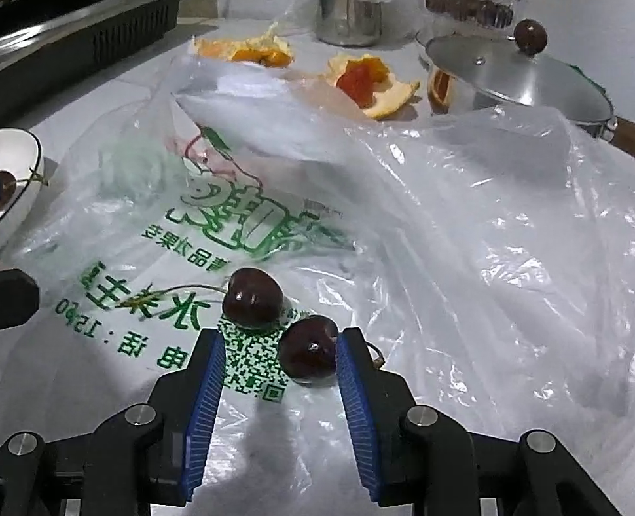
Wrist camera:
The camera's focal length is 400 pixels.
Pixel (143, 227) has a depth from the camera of nine inches.
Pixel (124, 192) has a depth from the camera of nine inches.
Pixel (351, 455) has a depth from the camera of six inches.
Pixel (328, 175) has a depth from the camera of seven inches.
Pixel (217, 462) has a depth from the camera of six inches.
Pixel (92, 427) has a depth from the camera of six inches.
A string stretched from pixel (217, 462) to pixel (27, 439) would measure four inches.
